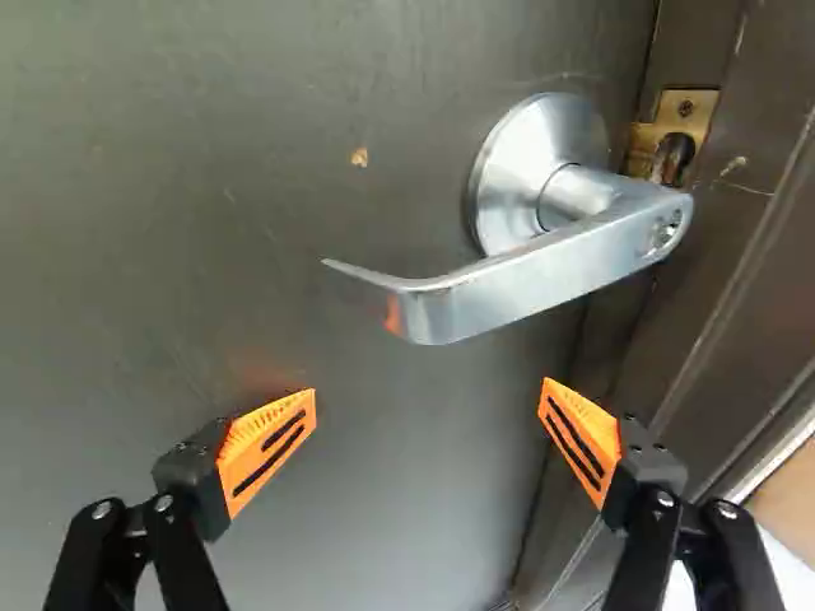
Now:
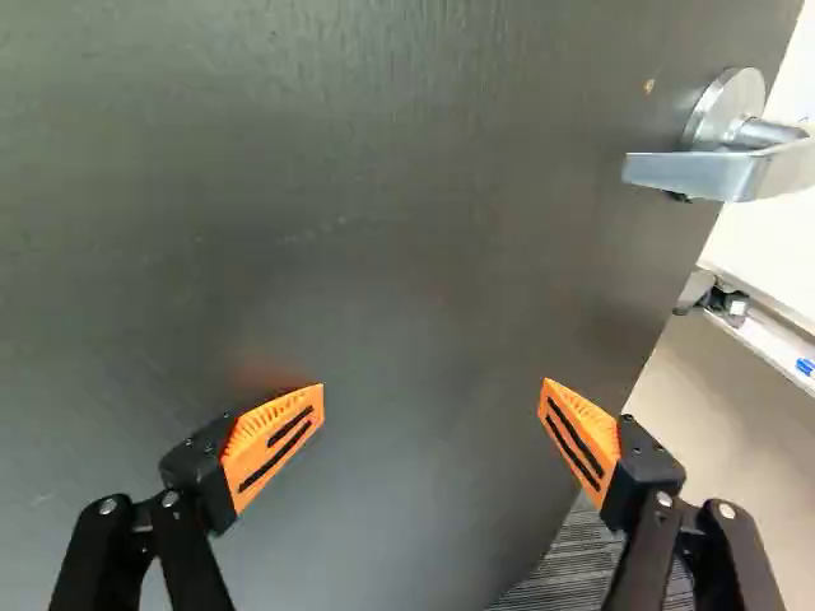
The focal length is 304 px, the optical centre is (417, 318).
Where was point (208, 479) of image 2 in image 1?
on the gripper
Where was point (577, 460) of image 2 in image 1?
on the gripper
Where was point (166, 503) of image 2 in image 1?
on the gripper
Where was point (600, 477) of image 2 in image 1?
on the gripper
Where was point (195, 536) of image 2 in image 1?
on the gripper
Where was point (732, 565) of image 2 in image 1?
on the gripper
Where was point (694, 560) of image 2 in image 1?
on the gripper
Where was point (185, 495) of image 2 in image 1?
on the gripper
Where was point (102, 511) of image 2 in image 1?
on the gripper
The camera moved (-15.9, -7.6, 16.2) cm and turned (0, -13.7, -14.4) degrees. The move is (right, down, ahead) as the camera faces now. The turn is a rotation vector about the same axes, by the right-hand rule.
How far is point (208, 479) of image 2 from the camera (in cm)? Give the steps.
In image 1: it moves with the camera, so can't triangulate
Depth ≈ 10.6 cm
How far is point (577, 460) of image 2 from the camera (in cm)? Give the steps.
In image 1: it moves with the camera, so can't triangulate
Depth ≈ 14.1 cm
